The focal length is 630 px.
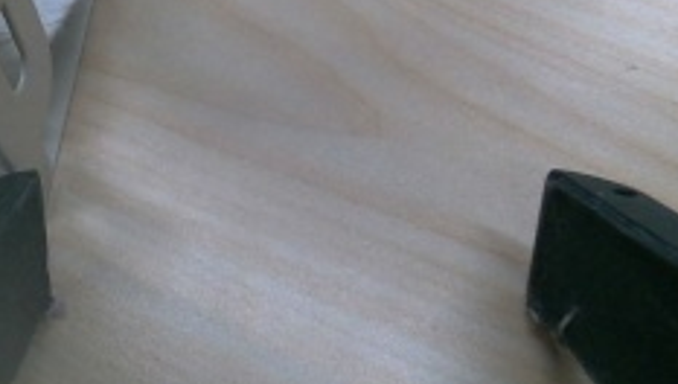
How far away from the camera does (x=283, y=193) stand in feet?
0.367

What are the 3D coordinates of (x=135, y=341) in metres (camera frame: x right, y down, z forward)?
(-0.032, 0.024, 0.096)

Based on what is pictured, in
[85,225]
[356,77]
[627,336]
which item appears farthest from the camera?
[356,77]

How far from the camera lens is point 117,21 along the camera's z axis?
0.124 metres

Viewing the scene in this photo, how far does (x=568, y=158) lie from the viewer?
12.4 cm

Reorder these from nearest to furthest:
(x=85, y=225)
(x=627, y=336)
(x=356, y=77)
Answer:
(x=627, y=336)
(x=85, y=225)
(x=356, y=77)

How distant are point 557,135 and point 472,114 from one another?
1.6cm

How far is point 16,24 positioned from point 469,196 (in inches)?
3.14

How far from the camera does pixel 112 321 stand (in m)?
0.097

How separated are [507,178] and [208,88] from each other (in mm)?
58

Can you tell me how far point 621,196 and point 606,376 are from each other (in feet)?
0.074

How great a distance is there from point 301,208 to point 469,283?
0.030 metres

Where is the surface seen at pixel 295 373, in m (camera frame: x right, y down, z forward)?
(-0.007, 0.028, 0.098)

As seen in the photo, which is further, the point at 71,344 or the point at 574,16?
the point at 574,16

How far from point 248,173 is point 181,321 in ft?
0.095

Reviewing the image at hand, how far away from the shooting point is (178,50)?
4.84 inches

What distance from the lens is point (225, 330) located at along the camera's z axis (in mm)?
100

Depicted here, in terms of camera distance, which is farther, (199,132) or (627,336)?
(199,132)

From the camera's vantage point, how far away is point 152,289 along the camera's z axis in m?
0.101

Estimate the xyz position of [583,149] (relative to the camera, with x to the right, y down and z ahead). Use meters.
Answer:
(0.044, -0.008, 0.125)

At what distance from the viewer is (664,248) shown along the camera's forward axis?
0.248 feet

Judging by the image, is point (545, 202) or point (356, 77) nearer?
point (545, 202)

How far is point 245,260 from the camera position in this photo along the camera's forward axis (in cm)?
10.5
